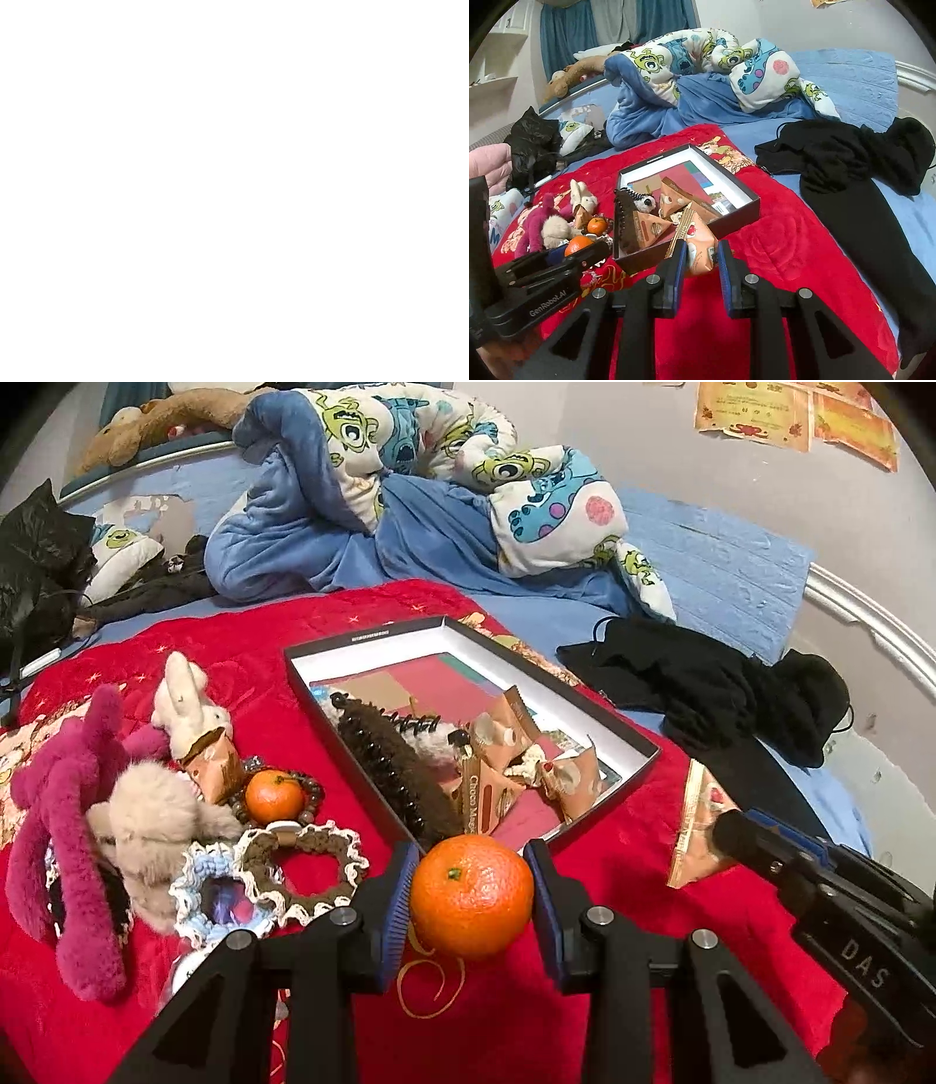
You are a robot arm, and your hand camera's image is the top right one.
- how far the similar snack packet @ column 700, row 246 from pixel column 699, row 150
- Approximately 34.8 centimeters.
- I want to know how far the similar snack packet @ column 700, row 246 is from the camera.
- 12.1 centimeters or so.
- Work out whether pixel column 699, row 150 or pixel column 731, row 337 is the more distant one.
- Pixel column 699, row 150 is further away.
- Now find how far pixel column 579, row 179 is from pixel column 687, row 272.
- 68.5 centimeters
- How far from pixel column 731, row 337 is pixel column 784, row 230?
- roughly 14.3 centimeters
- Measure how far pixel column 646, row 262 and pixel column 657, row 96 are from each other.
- I'd say 78.9 centimeters.
